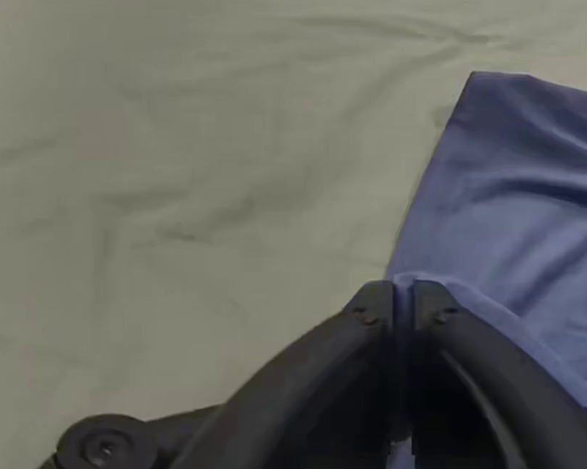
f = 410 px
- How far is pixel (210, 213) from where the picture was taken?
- 8.9 inches
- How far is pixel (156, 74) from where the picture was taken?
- 11.7 inches
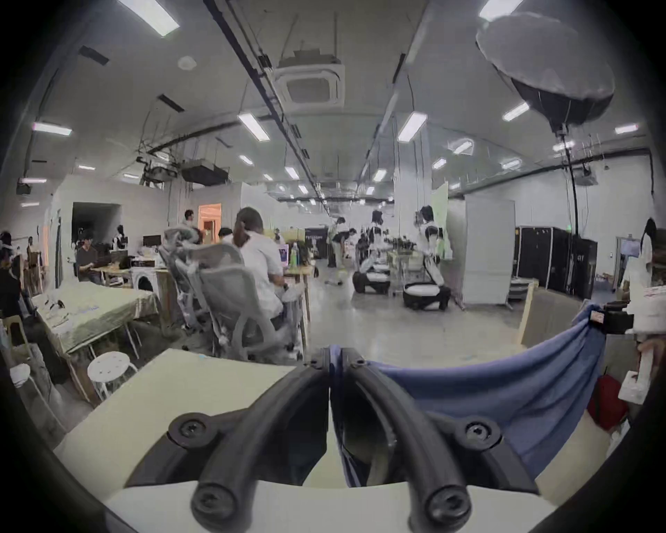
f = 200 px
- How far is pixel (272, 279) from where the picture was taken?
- 47.2 inches
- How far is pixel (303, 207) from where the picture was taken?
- 292.7 inches
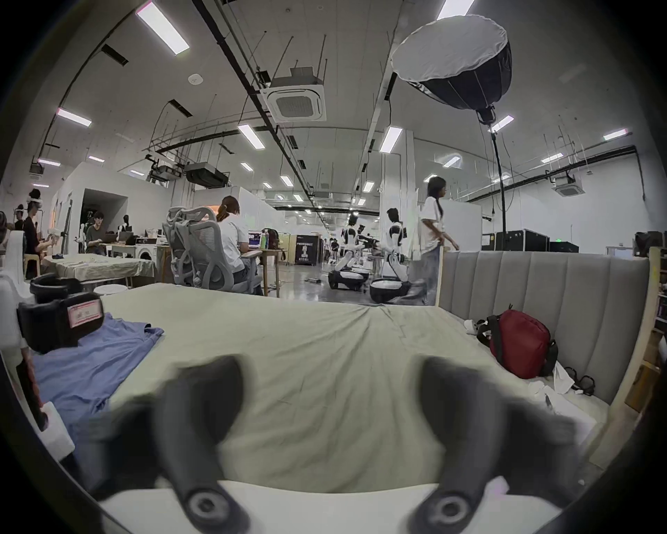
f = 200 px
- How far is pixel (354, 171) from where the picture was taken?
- 298.5 inches
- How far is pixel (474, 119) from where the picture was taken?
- 146.8 inches
